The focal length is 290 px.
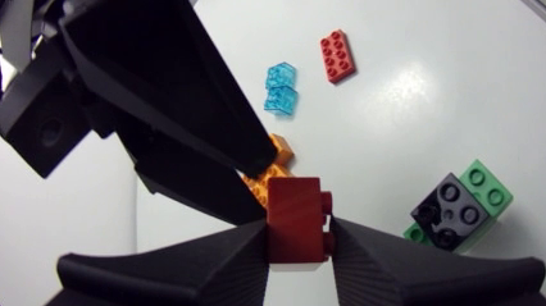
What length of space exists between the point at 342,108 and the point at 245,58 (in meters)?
0.253

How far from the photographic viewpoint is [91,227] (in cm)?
64.5

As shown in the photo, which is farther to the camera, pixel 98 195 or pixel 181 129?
pixel 98 195

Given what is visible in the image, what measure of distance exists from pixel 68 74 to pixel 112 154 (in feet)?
2.667

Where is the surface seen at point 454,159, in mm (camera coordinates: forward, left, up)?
(192, -138, -6)

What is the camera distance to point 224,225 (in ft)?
1.345

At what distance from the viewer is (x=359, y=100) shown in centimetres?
27.7

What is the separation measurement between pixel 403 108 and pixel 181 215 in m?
0.423

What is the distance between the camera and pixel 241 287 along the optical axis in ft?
0.231

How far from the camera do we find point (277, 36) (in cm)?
42.4

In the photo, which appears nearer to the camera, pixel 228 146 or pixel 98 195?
pixel 228 146

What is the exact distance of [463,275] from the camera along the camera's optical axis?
1.61 inches

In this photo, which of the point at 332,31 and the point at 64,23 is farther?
the point at 332,31

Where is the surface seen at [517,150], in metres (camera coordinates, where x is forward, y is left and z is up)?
(0.153, -0.172, 0.001)

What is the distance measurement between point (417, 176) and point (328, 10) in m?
0.252

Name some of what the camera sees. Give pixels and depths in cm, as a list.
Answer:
- red duplo brick (297, 210): 11.3 cm

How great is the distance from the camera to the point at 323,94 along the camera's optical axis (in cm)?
31.6

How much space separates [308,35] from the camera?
0.368 metres
